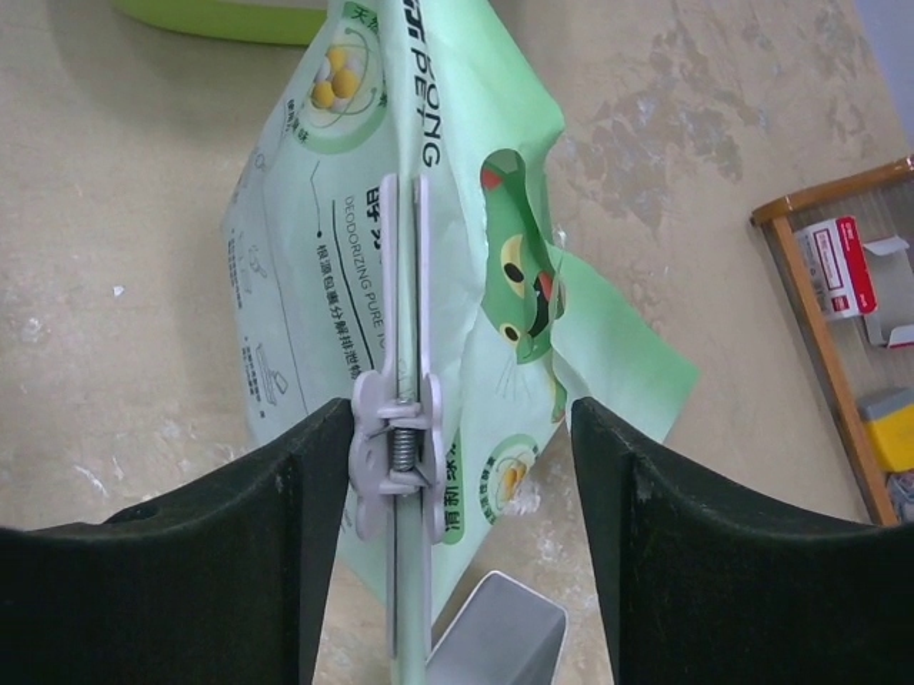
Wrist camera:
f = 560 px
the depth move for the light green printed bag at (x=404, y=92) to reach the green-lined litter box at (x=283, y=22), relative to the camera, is farther
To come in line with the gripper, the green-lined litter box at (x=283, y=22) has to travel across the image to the right.
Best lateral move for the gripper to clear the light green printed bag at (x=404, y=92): right.
